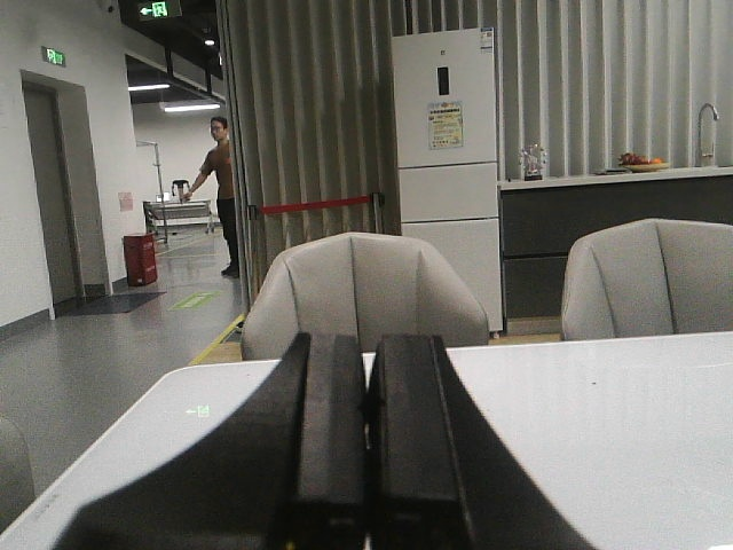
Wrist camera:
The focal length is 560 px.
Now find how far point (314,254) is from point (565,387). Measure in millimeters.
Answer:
627 millimeters
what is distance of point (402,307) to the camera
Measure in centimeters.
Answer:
119.0 centimeters
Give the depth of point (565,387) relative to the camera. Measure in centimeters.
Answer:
74.3 centimeters
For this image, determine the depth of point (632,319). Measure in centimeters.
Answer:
108.3 centimeters
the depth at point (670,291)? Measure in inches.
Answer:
43.5 inches
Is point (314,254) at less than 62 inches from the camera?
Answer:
Yes
